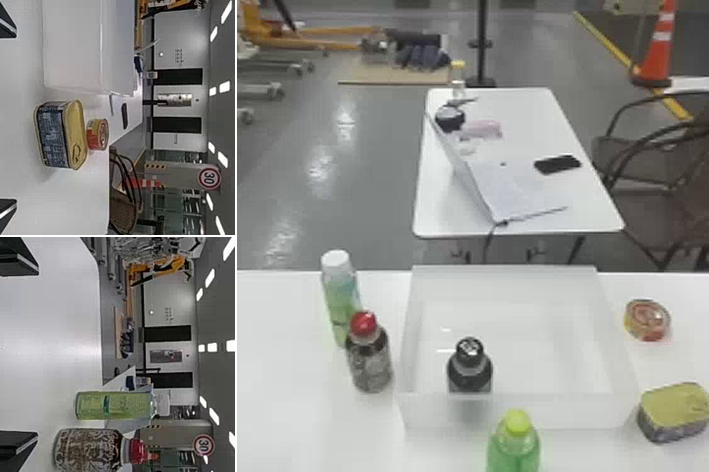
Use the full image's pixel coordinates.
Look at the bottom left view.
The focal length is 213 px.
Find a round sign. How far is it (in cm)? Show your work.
Pixel: (204, 445)
Endpoints: (203, 434), (203, 455)
Size in the image = 455 - 434 = 21 px
Physical size ~ 45.9 cm
Depth = focal length * physical size / size in the image = 213 * 45.9 / 21 = 465.6 cm
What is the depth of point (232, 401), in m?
5.645
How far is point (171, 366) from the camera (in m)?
11.284
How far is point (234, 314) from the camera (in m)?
5.376
